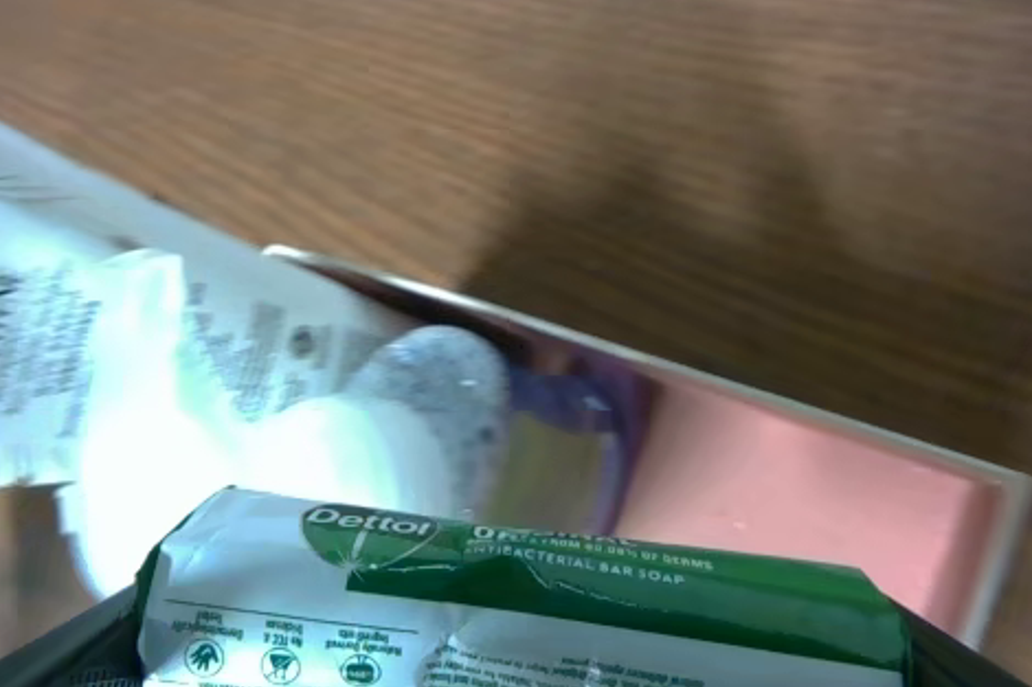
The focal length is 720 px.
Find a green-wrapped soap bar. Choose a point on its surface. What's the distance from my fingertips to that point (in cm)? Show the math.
Where the fingertips would meet: at (501, 642), depth: about 9.5 cm
Green-wrapped soap bar: at (532, 628), depth: about 7.3 cm
Forward = object depth - fingertip depth = 7.3 - 9.5 = -2.2 cm
Right of the fingertips: about 0.3 cm
Down from the fingertips: about -0.9 cm
Straight-line distance = sqrt(forward^2 + right^2 + down^2) = sqrt((-2.2)^2 + 0.3^2 + (-0.9)^2) = 2.4 cm
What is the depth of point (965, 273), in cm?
20.3
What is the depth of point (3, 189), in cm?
11.9
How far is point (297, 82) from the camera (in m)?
0.347
